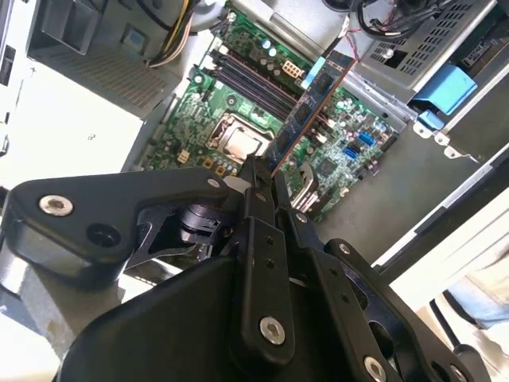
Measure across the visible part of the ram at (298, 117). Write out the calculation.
Actual span ≈ 5.7 cm
Endpoints: (270, 157), (344, 54)
Span in the image = sqrt((344 - 270)^2 + (157 - 54)^2) = 127 px
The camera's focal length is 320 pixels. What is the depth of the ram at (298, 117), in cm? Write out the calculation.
Depth = focal length * actual span / span in the image = 320 * 5.7 / 127 = 14.4 cm
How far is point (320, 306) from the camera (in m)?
0.079
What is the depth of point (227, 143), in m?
0.387
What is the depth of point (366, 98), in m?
0.372
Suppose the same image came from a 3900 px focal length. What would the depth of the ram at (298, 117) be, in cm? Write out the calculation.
Depth = focal length * actual span / span in the image = 3900 * 5.7 / 127 = 175.0 cm
